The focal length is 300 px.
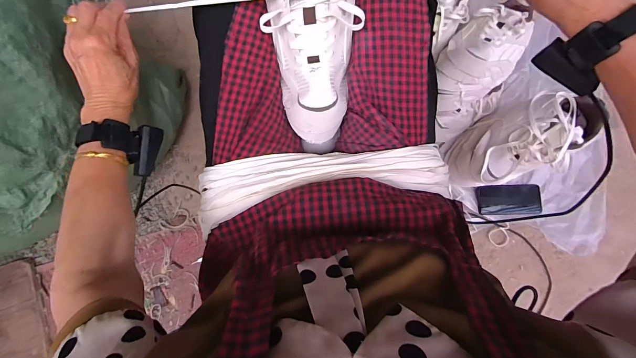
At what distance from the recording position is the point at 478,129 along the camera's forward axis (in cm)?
70.9

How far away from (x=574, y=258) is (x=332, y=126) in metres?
0.76

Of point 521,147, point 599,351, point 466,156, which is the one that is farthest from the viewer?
point 466,156

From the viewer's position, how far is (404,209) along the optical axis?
0.33 m

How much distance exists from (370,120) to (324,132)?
0.07 metres

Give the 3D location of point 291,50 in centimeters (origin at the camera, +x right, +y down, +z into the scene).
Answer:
(-3.3, -16.0, 37.8)

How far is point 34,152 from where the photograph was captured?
1.529 feet

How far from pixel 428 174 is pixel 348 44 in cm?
19.6

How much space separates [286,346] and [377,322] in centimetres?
6.4

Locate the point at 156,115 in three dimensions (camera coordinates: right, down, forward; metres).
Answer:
(-0.386, -0.152, 0.724)

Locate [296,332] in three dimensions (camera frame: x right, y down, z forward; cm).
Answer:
(-1.4, 10.4, 20.5)

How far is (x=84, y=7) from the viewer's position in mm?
350

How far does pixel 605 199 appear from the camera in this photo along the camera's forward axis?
73.5cm

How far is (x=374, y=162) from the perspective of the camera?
15.13 inches

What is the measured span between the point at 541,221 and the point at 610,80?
0.59 m

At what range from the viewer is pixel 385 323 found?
20.9cm

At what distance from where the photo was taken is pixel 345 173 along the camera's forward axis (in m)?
0.38

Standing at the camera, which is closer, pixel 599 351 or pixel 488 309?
pixel 599 351

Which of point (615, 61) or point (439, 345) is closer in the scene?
point (439, 345)

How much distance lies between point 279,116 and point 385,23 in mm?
179

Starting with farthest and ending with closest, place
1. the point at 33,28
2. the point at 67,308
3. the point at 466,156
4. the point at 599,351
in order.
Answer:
the point at 466,156 → the point at 33,28 → the point at 67,308 → the point at 599,351

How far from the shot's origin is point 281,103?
42.6cm

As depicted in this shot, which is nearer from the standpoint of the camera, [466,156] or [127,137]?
[127,137]
